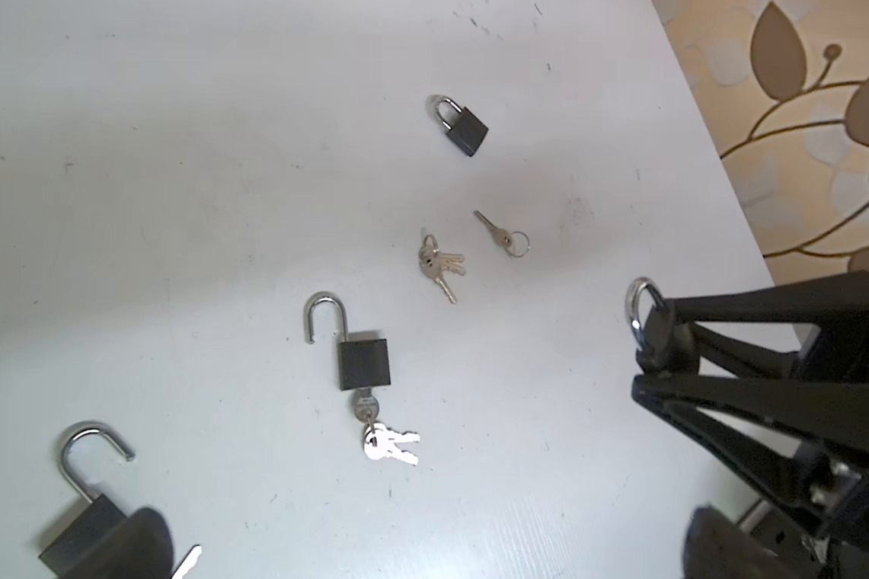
Q1. 300 mm forward along the gripper axis — would that still leave it short of the black padlock at 464,128? Return JSON.
A1. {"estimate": true}

Q2. Need to know: does aligning with the black padlock at 464,128 require a leftward move of the jaws? Return JSON.
A2. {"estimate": false}

Q3. In this image, is the silver key at 378,443 less than 110 mm from the tips of the fingers? Return JSON.
A3. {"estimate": false}

